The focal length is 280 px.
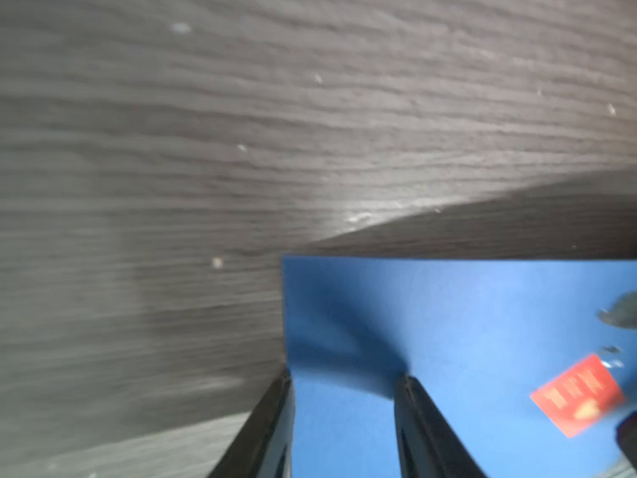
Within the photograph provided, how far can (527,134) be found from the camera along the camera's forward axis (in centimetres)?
7.9

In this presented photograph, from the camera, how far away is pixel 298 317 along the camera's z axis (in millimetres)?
81

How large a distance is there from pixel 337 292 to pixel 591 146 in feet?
0.310

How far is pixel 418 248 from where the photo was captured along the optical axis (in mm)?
86

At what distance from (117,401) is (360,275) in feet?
0.239

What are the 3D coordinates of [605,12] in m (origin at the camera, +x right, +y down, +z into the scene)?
(0.078, -0.057, 0.071)

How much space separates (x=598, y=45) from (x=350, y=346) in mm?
107

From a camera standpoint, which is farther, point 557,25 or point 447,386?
point 447,386

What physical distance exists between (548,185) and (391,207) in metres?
0.057

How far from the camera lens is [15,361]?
0.069 m

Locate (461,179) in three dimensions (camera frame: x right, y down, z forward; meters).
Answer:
(0.042, -0.016, 0.079)

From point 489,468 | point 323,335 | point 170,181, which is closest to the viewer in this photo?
point 170,181

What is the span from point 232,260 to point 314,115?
0.125 ft

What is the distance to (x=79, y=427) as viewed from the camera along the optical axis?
3.17 inches

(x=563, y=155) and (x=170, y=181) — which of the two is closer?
(x=170, y=181)

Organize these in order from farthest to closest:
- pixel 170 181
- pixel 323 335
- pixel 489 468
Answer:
pixel 489 468
pixel 323 335
pixel 170 181

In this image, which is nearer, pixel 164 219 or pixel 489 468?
pixel 164 219

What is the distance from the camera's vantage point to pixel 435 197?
0.080 metres

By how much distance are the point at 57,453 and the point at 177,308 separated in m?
0.051

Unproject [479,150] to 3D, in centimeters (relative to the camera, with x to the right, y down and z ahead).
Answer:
(4.6, -2.3, 7.7)

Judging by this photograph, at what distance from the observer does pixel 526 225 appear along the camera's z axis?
93mm

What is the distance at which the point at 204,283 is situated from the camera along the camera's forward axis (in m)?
0.074

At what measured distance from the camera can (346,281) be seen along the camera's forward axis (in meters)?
0.078
